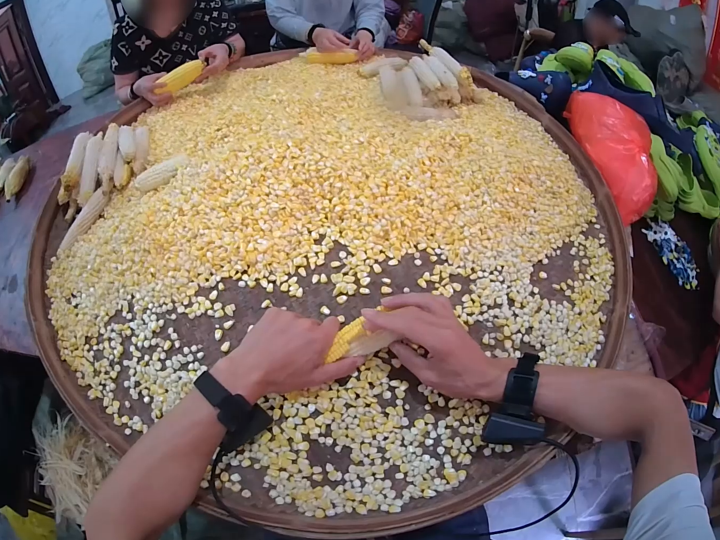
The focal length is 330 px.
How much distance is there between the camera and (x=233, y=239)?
0.467m

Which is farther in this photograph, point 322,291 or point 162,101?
point 162,101

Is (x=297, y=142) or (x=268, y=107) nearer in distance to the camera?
(x=297, y=142)

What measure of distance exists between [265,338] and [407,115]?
575mm

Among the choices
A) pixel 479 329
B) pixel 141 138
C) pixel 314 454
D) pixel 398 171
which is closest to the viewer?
pixel 314 454

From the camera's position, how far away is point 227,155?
528 millimetres

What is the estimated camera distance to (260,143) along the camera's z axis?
526 mm

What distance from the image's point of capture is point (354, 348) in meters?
0.379

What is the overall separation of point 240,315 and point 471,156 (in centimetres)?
50.0

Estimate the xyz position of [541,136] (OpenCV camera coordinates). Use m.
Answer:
(0.441, -0.311, 0.653)

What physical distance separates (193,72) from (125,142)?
0.263m

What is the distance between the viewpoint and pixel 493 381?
324 mm

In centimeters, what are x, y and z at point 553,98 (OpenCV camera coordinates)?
(51.0, -43.0, 65.3)

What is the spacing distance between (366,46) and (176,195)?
28.07 inches

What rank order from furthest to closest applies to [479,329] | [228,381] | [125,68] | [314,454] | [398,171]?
1. [125,68]
2. [398,171]
3. [479,329]
4. [314,454]
5. [228,381]

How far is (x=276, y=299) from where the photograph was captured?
1.451ft

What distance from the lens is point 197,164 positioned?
51.6 cm

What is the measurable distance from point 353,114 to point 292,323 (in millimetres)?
504

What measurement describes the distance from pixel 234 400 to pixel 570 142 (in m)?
0.782

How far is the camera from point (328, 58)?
0.814 m

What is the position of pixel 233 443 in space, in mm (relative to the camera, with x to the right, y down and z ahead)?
(-138, 197, 313)

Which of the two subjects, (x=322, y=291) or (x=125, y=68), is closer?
(x=322, y=291)

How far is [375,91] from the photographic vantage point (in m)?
0.731
